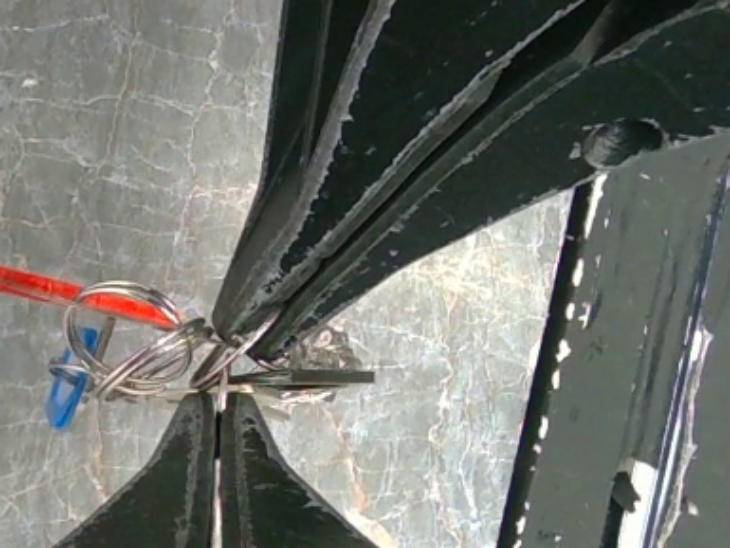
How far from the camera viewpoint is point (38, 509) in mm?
278

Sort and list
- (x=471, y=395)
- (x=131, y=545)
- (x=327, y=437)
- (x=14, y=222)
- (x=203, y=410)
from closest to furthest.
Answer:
(x=131, y=545)
(x=203, y=410)
(x=14, y=222)
(x=327, y=437)
(x=471, y=395)

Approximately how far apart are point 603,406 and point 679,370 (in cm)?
4.0

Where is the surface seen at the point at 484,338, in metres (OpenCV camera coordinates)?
(0.047, 0.027, 0.347)

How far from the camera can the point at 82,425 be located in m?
0.29

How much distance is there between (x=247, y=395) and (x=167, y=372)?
0.01m

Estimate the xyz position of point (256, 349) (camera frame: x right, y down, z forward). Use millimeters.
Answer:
(-20, 14, 148)

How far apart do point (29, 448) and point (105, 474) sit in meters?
0.03

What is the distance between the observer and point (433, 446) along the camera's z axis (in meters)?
0.34

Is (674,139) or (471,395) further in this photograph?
(471,395)

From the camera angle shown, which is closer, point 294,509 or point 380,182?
point 294,509

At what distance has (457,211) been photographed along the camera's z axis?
0.12 meters

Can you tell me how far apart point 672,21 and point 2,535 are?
272mm

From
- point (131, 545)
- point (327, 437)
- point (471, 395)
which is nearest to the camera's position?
point (131, 545)

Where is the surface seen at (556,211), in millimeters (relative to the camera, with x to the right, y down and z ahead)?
(78, -26, 362)

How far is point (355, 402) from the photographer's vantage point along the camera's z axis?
0.33 m

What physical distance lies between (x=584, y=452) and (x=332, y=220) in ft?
0.89

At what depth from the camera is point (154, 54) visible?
0.30 m

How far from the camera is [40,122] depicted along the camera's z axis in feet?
0.94

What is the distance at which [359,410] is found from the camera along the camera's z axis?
1.068 ft

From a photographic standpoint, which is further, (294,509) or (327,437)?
(327,437)

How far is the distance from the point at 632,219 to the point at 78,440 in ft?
0.81

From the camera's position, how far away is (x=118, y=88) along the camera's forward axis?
297 mm
